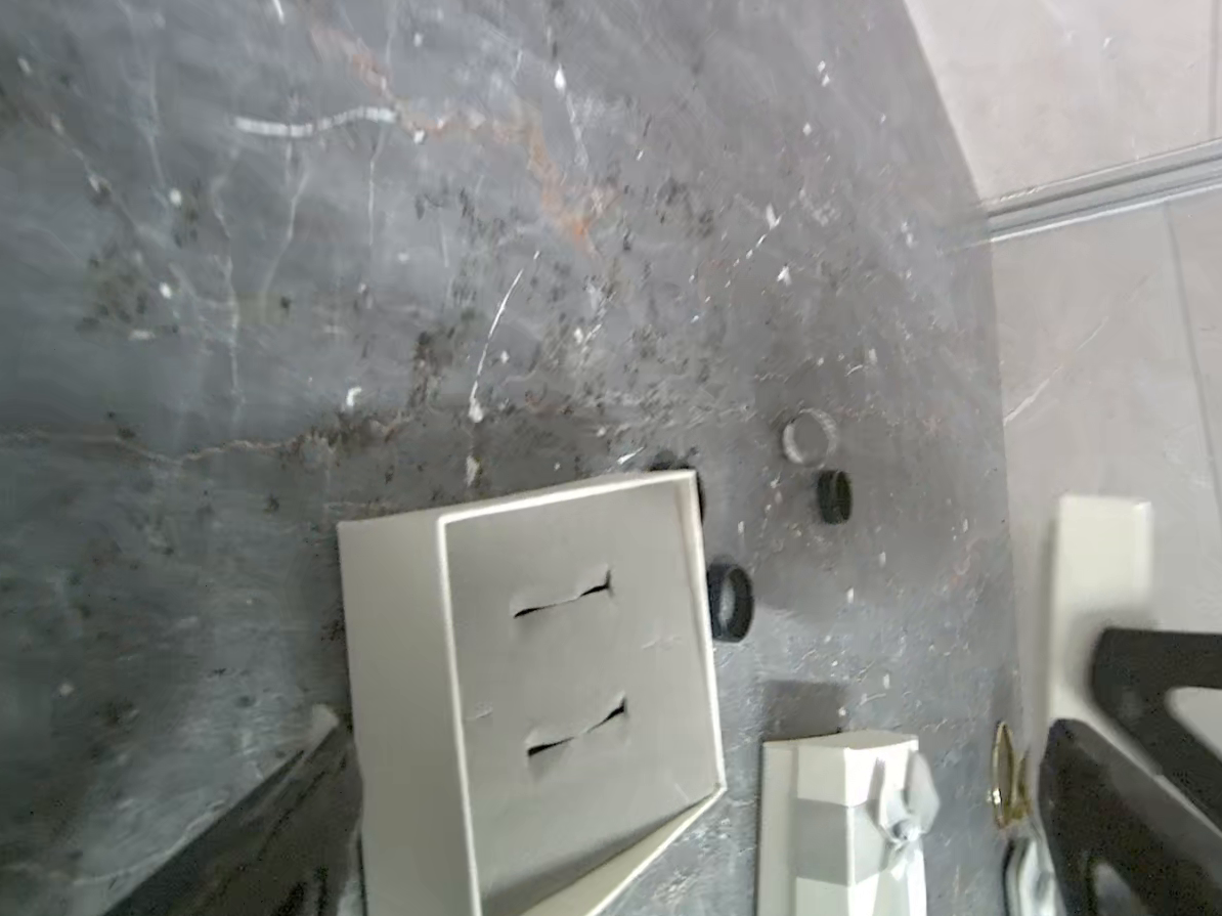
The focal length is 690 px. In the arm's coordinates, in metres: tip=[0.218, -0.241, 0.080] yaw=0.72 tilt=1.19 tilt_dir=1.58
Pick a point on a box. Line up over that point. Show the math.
Box: pixel (524, 608)
Where the gripper would land: (473, 747)
Offset right in the picture ≈ 0.009 m
Offset up in the picture ≈ 0.021 m
Picture right, in the arm's axes = (cos(yaw), sin(yaw)) = (cos(0.72), sin(0.72)) = (0.752, 0.659)
Picture up, in the arm's axes = (-sin(yaw), cos(yaw)) = (-0.659, 0.752)
Move = offset right * picture right + offset up * picture up = 0.009 * (0.752, 0.659) + 0.021 * (-0.659, 0.752) = (-0.007, 0.022) m
Goal = tip + move = (0.218, -0.241) + (-0.007, 0.022) = (0.211, -0.219) m
Length of the move = sqrt((-0.007)^2 + 0.022^2) = 0.023 m
Lined up before moving (within 0.02 m)? 0.023 >= 0.02, so no
